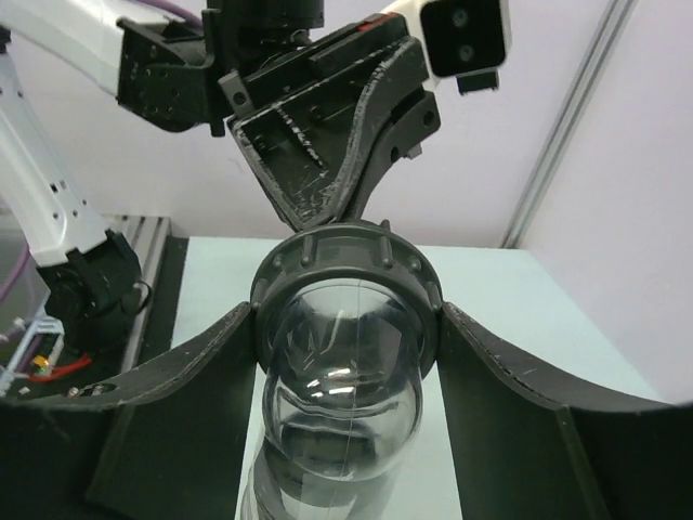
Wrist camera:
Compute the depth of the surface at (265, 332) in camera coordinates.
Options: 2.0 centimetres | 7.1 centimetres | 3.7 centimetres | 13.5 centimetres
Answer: 13.5 centimetres
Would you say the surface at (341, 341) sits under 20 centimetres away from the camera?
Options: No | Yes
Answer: Yes
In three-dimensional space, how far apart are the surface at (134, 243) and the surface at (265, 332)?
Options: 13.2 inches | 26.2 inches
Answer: 26.2 inches
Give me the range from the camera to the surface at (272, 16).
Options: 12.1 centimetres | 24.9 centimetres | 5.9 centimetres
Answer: 24.9 centimetres
